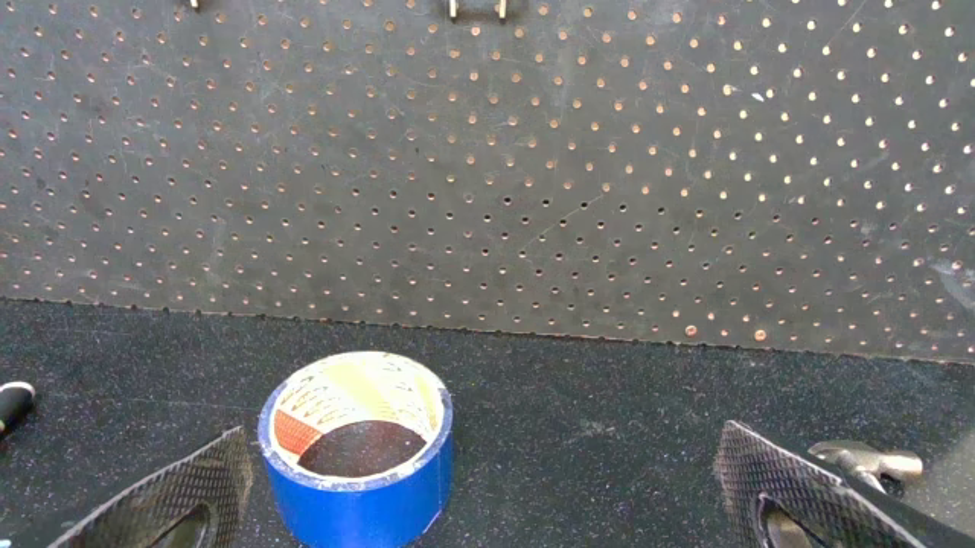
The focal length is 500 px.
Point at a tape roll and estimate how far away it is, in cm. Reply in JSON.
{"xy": [377, 509], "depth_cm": 21.5}
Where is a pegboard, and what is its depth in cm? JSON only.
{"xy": [668, 169], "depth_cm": 32.2}
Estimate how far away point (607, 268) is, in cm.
35.4
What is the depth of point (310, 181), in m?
0.34
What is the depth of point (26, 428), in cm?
28.5
